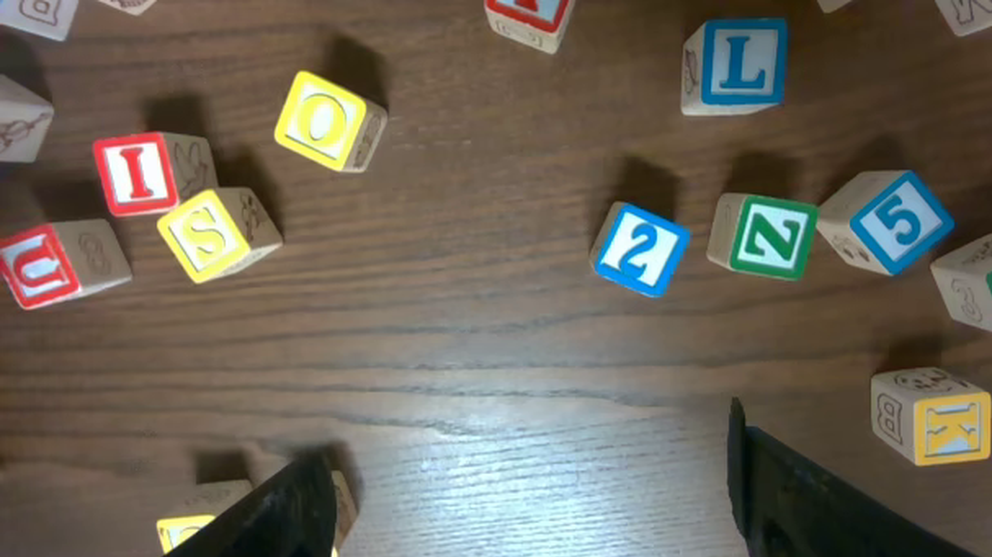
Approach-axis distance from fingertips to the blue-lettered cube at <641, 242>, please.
Approx. 12.6 cm.

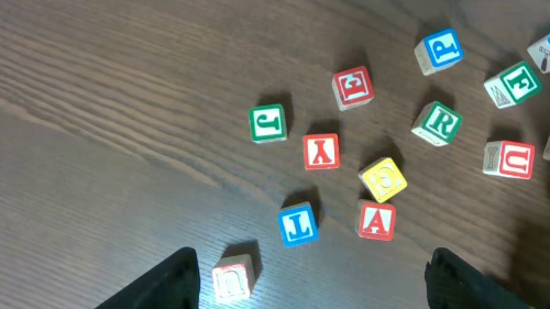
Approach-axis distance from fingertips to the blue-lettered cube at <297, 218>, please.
Approx. 17.8 cm.

